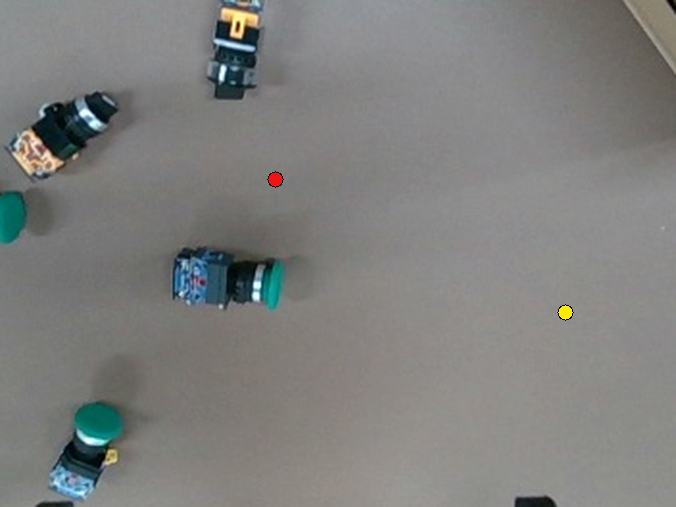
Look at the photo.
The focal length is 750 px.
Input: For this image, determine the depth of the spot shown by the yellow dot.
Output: 57.8 cm.
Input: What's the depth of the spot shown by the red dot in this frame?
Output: 54.8 cm.
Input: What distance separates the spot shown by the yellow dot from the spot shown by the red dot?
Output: 24.7 cm.
